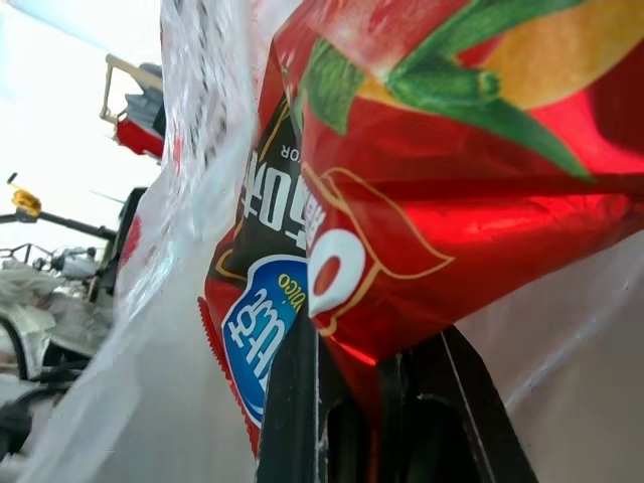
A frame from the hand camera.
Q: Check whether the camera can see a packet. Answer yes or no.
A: Yes.
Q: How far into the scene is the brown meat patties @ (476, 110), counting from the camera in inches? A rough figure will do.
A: I'd need a view that shows the brown meat patties, and this one doesn't.
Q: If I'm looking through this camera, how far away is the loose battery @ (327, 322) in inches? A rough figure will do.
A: I can't answer that: there isn't a loose battery in the photo.
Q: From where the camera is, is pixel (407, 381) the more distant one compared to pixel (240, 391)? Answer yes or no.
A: No.
